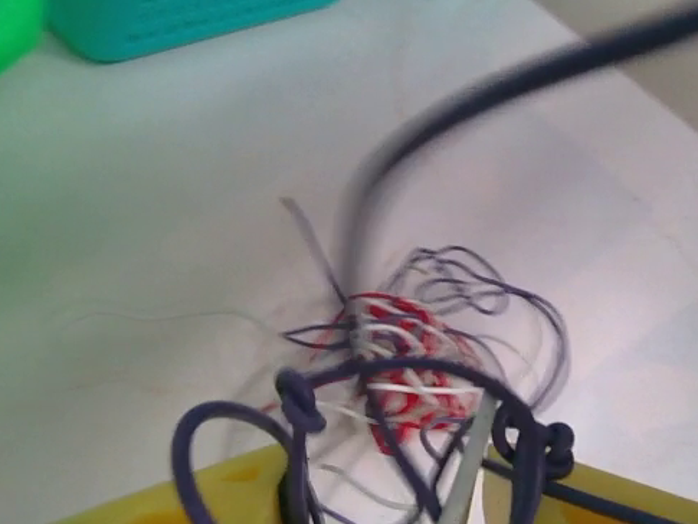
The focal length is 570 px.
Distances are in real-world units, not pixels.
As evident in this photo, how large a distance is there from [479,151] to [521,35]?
189mm

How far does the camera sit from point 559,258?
33.0 centimetres

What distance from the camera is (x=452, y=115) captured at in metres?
0.372

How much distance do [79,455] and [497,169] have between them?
0.913ft

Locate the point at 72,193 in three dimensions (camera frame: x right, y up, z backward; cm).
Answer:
(-11.2, 2.8, -23.6)

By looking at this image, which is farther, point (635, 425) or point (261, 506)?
point (635, 425)

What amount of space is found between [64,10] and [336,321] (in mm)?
179

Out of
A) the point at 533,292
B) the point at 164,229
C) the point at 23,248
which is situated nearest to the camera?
the point at 23,248

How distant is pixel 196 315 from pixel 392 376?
0.081 meters

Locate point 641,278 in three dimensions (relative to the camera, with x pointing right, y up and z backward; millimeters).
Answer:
(187, -11, -350)

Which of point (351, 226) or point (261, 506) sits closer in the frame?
point (261, 506)

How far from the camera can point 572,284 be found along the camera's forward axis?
1.056 feet

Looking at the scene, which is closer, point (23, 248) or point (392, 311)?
point (23, 248)

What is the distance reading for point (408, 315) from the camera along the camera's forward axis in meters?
0.247

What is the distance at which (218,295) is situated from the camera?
23.4 cm

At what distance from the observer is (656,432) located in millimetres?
281

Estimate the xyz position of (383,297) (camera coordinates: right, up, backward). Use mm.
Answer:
(16, -16, -256)

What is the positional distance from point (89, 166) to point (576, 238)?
27.4 centimetres

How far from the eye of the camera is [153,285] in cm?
22.7

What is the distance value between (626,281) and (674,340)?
0.044m

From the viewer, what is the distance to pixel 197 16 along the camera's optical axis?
286mm

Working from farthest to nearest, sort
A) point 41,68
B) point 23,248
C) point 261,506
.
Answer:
1. point 41,68
2. point 23,248
3. point 261,506

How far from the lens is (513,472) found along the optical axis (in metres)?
0.077
